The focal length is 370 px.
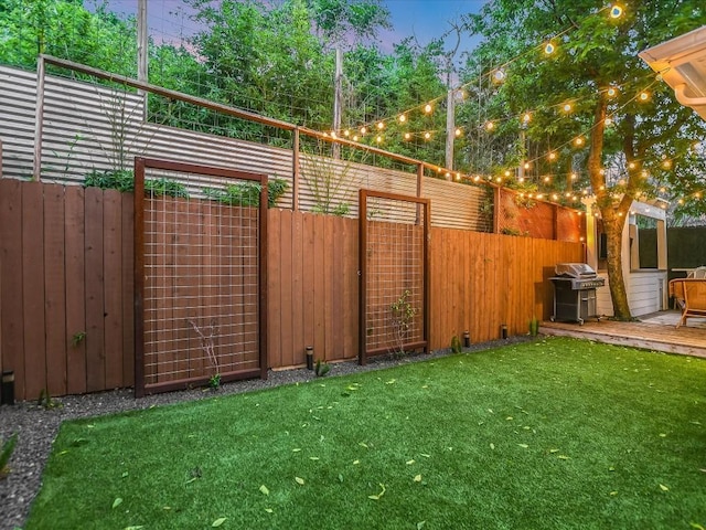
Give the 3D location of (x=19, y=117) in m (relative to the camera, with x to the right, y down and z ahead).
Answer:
(-3.05, -1.35, 3.39)

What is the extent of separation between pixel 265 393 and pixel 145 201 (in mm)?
1887

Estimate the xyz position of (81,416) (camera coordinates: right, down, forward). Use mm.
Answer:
(-1889, 1054, 2578)

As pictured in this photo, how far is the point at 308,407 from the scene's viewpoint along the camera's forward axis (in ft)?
9.32

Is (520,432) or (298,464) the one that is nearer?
(298,464)

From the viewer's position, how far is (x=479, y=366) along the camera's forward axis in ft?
13.6

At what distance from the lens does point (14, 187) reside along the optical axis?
268 cm

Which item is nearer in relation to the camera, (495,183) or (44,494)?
(44,494)

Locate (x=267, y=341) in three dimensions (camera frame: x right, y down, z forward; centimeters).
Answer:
(-83, 75, 362)

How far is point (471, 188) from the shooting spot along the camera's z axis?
21.8 feet

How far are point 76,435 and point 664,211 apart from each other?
12.0 m

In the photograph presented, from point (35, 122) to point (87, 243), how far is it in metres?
1.34

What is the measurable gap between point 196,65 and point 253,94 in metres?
0.98

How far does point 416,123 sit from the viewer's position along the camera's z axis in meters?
8.83

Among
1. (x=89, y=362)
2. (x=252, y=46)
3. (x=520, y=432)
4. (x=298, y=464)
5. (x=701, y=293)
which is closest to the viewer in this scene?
(x=298, y=464)

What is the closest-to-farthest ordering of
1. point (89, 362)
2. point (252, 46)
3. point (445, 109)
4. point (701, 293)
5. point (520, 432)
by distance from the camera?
point (520, 432) → point (89, 362) → point (701, 293) → point (252, 46) → point (445, 109)

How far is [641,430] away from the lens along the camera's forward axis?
2.48 m

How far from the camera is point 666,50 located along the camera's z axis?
226 centimetres

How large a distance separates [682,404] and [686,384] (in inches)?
29.0

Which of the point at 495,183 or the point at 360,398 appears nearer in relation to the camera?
the point at 360,398

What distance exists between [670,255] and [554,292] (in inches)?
220

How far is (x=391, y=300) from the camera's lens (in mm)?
4547

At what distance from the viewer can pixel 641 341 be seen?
16.9ft
